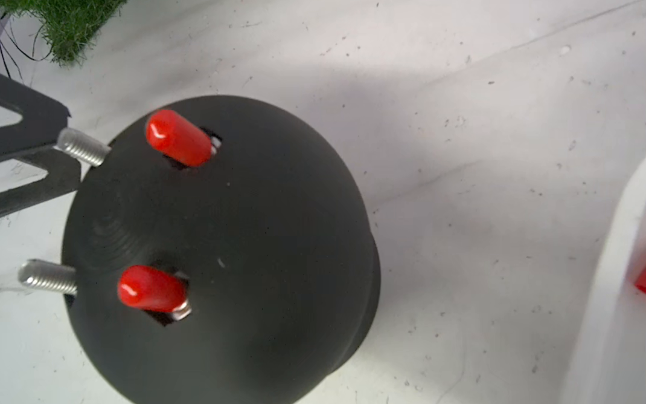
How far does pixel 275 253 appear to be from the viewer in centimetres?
11.7

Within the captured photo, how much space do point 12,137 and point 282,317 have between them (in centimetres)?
11.4

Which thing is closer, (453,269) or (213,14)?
(453,269)

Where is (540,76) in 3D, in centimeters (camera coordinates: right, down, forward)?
(10.2, -5.5, 20.2)

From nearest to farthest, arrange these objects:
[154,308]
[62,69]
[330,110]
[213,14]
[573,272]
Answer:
[154,308]
[573,272]
[330,110]
[213,14]
[62,69]

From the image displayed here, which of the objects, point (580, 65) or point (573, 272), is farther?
point (580, 65)

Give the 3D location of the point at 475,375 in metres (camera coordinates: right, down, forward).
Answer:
(0.063, 0.067, 0.175)

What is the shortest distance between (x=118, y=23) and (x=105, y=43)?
0.066 feet

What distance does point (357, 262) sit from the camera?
134 millimetres

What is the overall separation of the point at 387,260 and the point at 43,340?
0.830ft

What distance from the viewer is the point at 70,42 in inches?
14.37

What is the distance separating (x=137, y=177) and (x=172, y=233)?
23 mm

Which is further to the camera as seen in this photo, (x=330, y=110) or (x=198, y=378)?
(x=330, y=110)

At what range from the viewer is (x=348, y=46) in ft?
0.818

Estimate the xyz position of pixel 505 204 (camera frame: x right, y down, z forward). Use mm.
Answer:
(81, 1, 191)

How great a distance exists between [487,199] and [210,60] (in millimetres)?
211

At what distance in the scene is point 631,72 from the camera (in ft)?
0.617

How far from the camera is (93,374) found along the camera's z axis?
9.85 inches

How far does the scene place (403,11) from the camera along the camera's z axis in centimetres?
24.3

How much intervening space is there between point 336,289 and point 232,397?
1.67 inches

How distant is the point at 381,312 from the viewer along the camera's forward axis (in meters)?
0.197

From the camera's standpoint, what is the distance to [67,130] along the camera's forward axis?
142 mm

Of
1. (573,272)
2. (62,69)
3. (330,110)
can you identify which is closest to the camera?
(573,272)
